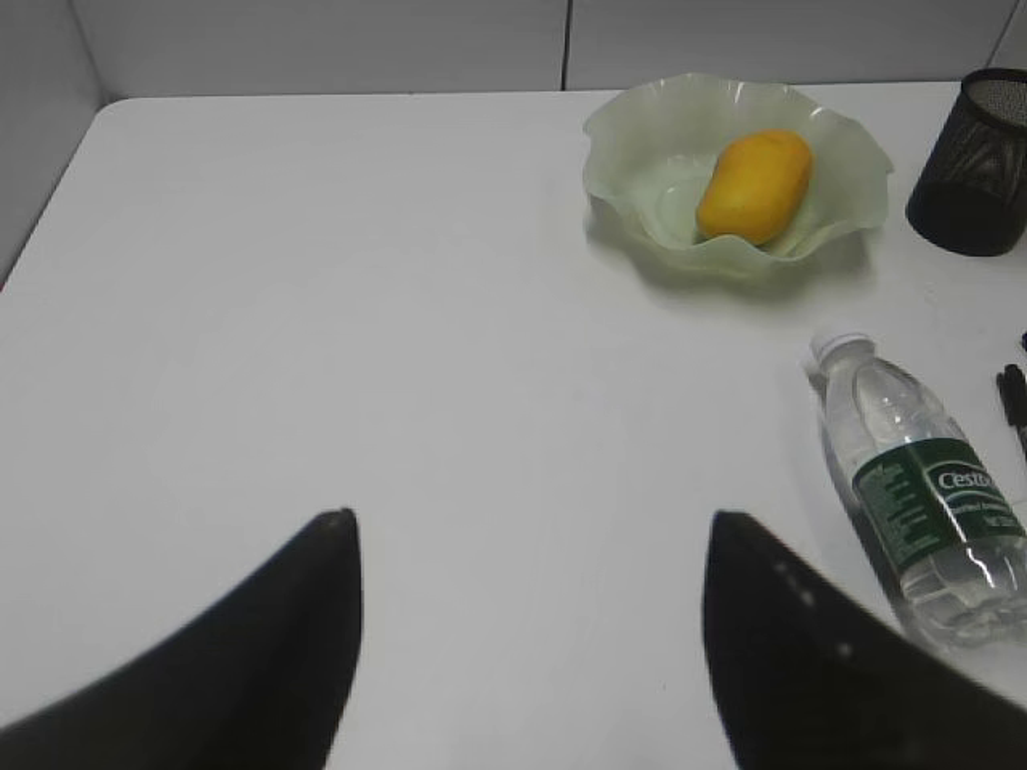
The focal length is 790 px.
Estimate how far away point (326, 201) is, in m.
0.58
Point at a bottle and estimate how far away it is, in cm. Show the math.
Pixel: (921, 490)
Edges: (849, 333), (1000, 636)
Span in the image = sqrt((1000 - 849)^2 + (636 - 333)^2) = 339 px
Physical span ≈ 16.6 cm
Distance from the camera = focal length * physical span / span in the image = 790 * 16.6 / 339 = 38.7 cm
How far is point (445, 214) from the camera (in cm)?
57.7
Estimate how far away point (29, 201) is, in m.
0.55
